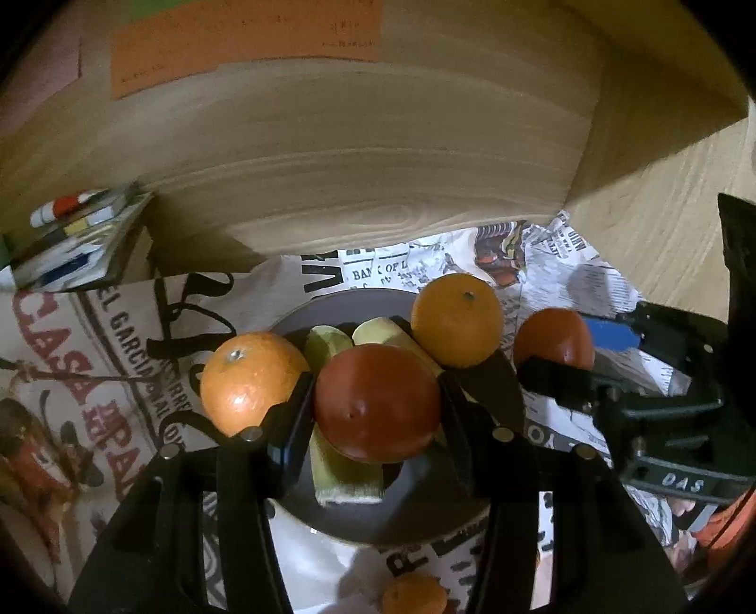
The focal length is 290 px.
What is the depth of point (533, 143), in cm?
26.0
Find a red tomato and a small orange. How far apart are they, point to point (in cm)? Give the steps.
Red tomato: pixel (557, 335), depth ≈ 11.4 cm
Small orange: pixel (458, 318), depth ≈ 17.1 cm
Difference in the image plane ≈ 3.4 cm
Depth difference = 17.1 - 11.4 = 5.7 cm
Total distance = √(difference in the image plane² + depth difference²) = √(3.4² + 5.7²) = 6.6 cm
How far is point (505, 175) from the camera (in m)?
0.28
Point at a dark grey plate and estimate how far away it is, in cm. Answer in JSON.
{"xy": [426, 504], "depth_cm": 13.3}
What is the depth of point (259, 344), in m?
0.14
